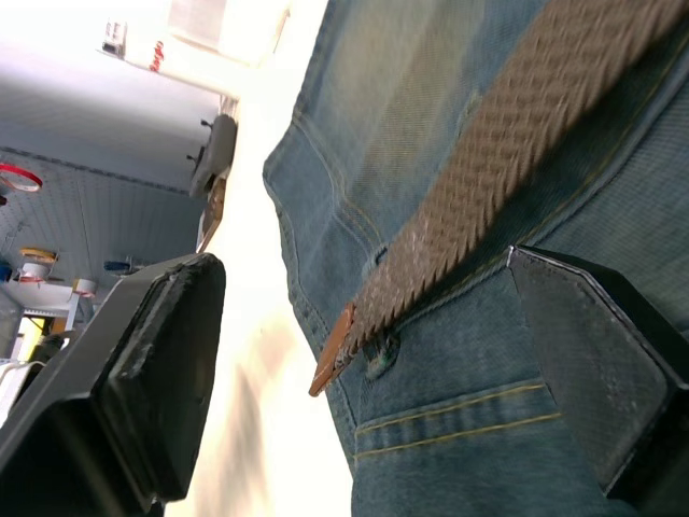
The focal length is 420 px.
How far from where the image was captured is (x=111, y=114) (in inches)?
31.20

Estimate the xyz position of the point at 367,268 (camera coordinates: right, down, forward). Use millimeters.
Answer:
(11, 7, 202)

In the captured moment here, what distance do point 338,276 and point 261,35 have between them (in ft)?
1.657

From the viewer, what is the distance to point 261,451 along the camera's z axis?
0.275m

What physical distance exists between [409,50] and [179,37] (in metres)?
0.575

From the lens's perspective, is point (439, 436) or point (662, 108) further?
point (439, 436)

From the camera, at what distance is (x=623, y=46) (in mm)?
86

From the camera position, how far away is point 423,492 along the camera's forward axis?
124 mm

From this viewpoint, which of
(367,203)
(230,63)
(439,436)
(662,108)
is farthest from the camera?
(230,63)

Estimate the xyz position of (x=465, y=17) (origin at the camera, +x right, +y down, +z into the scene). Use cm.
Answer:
(5.1, -10.1, 17.9)

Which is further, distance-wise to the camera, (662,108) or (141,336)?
(662,108)

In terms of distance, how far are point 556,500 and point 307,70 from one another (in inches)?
13.49

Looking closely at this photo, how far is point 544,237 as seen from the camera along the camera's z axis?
0.359 ft

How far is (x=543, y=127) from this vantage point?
10.2 centimetres

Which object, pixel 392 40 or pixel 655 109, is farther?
pixel 392 40

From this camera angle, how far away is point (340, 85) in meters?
0.306

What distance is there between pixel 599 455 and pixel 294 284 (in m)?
0.229

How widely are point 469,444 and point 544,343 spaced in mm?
47

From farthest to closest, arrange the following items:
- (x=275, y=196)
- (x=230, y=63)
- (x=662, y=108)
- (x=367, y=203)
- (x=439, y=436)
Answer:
1. (x=230, y=63)
2. (x=275, y=196)
3. (x=367, y=203)
4. (x=439, y=436)
5. (x=662, y=108)

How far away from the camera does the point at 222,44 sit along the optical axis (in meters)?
0.657

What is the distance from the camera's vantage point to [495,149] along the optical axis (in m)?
0.113

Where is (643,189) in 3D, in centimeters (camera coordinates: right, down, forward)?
(6.5, -1.4, 9.1)

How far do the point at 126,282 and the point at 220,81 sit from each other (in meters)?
0.720
